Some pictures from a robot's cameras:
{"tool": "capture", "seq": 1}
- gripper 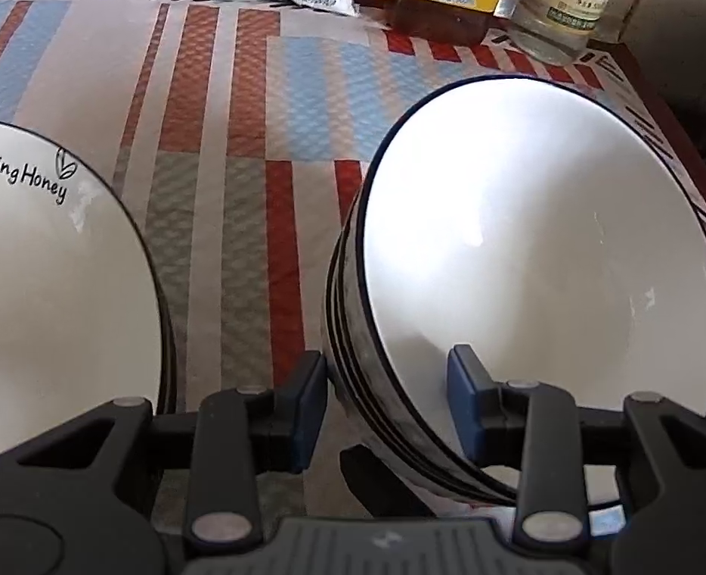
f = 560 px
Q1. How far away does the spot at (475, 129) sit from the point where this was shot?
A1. ~156 mm

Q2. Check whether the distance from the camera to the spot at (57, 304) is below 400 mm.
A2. yep

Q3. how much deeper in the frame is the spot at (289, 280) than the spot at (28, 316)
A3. ~56 mm

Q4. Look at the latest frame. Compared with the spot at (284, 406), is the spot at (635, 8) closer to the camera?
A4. nope

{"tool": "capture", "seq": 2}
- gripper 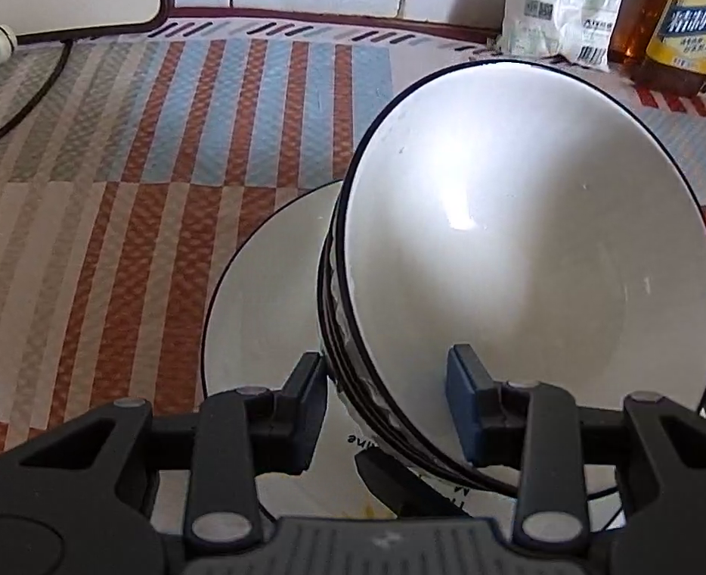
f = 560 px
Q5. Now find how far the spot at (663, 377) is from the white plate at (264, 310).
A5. ~156 mm

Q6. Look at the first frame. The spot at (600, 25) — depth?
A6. ~442 mm

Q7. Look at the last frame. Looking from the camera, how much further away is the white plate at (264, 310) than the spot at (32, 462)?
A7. ~162 mm

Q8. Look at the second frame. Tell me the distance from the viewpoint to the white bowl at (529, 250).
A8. ~172 mm

